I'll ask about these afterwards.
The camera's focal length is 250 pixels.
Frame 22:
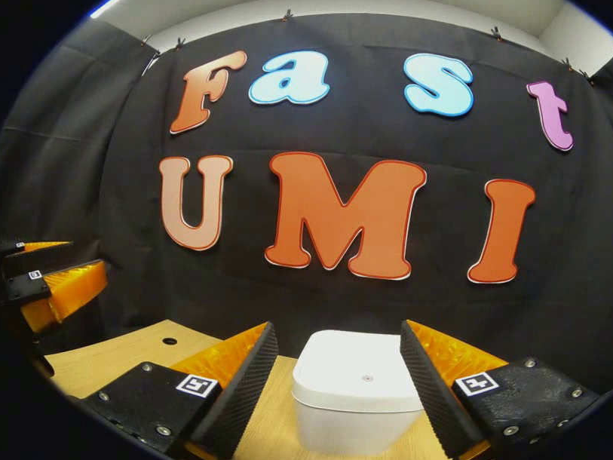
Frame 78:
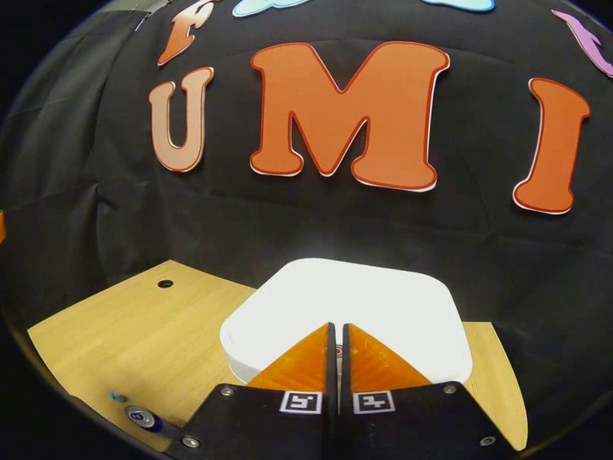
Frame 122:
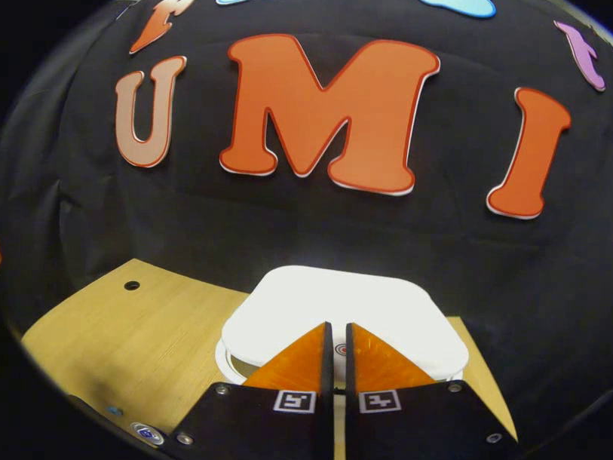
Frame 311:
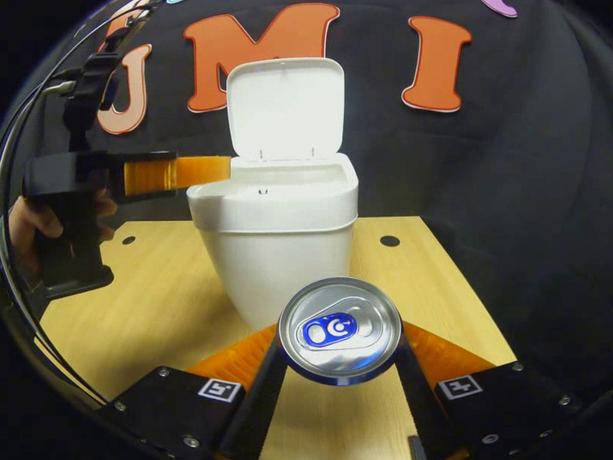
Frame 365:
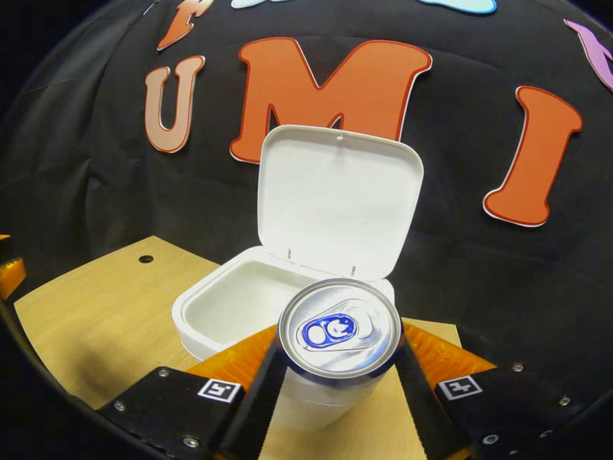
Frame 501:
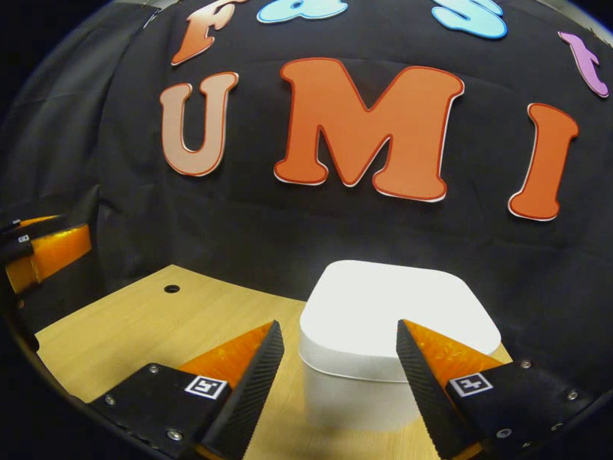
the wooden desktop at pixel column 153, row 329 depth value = 442 millimetres
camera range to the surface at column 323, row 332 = 183 millimetres
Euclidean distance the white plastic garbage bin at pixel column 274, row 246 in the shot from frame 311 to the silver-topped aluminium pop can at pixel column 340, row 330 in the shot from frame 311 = 158 millimetres
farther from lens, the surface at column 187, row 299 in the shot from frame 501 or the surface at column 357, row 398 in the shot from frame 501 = the surface at column 187, row 299 in the shot from frame 501
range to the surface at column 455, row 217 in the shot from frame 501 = 399 millimetres
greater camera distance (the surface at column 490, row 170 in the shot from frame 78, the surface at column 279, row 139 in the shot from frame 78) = the surface at column 279, row 139 in the shot from frame 78
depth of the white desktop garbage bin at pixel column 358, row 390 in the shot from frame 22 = 223 millimetres
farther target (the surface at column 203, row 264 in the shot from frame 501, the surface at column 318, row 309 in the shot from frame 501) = the surface at column 203, row 264 in the shot from frame 501
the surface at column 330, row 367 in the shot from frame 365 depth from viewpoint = 100 millimetres
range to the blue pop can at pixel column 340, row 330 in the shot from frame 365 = 110 millimetres
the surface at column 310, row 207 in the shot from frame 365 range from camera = 280 millimetres
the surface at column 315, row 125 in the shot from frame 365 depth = 352 millimetres
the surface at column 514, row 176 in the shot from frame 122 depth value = 280 millimetres
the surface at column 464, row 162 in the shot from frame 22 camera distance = 422 millimetres
